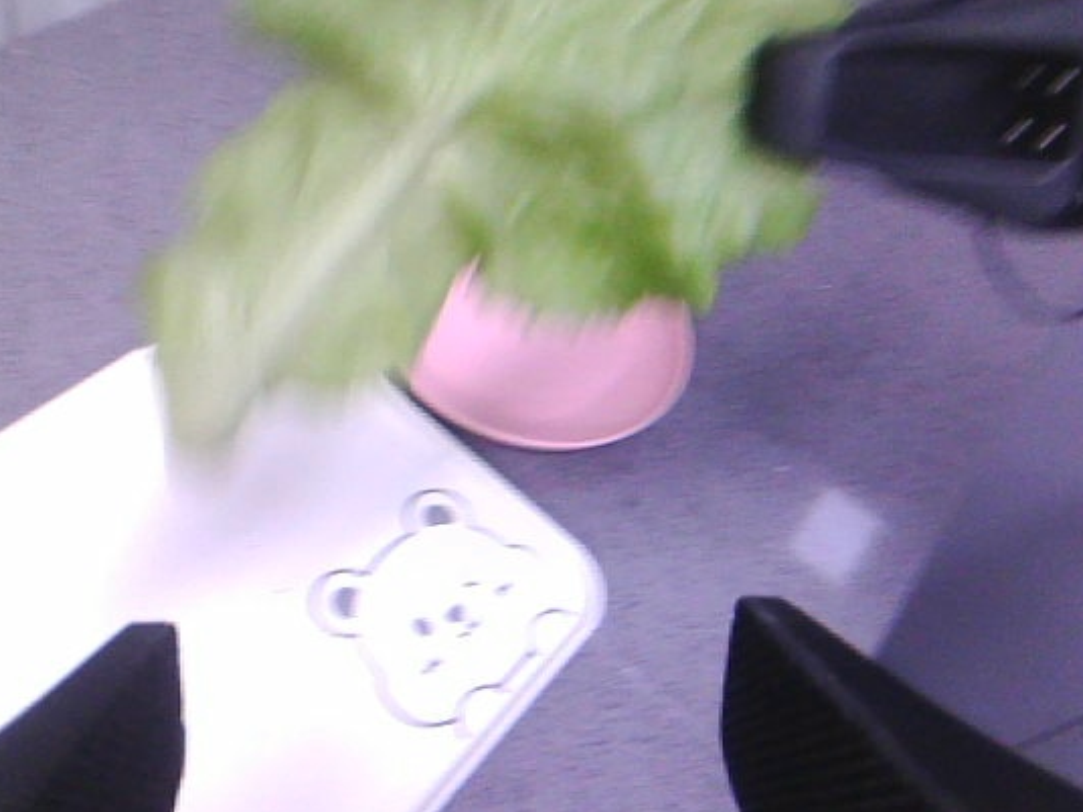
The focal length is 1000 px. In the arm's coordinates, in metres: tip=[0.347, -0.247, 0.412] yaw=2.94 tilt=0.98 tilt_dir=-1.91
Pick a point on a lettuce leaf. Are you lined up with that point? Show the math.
Lettuce leaf: at (541, 130)
Where the gripper would land if it went straight down: below the image
Offset right in the image ≈ 0.023 m
Offset up in the image ≈ 0.122 m
Image right, in the arm's axes = (cos(yaw), sin(yaw)) = (cos(2.94), sin(2.94)) = (-0.980, 0.200)
Image up, in the arm's axes = (-sin(yaw), cos(yaw)) = (-0.200, -0.980)
Move = offset right · image right + offset up · image up = 0.023 · (-0.980, 0.200) + 0.122 · (-0.200, -0.980) = (-0.047, -0.115) m
Target = tip + move = (0.347, -0.247) + (-0.047, -0.115) = (0.300, -0.362) m
Distance to move = √((-0.047)² + (-0.115)²) = 0.124 m
Lined up (within 0.02 m)? 0.124 ≥ 0.02, so no
